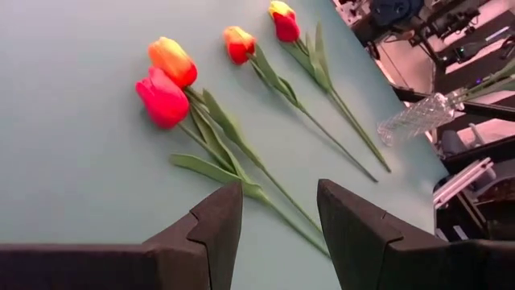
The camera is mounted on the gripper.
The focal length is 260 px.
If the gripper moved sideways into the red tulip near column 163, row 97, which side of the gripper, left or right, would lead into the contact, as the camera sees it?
left
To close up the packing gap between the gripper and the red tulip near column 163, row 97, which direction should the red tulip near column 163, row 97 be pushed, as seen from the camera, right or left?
right
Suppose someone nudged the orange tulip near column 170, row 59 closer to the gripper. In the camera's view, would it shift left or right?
right
